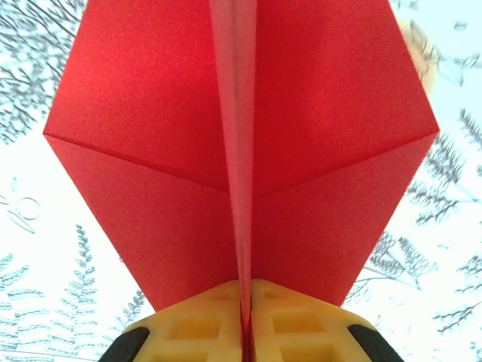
As viewed from the wrist camera, by how much is the red paper plane seen at (316,143) above or below the gripper's line?
Options: 1.7 in down | 1.7 in up
1.7 in up
How far is the red paper plane seen at (316,143) laterally from where the fingertips are?
Options: 0.8 in left | 0.8 in right
0.8 in right
What's the range from the camera to the red paper plane seen at (316,143)?
Options: 3.5 in | 1.7 in
3.5 in
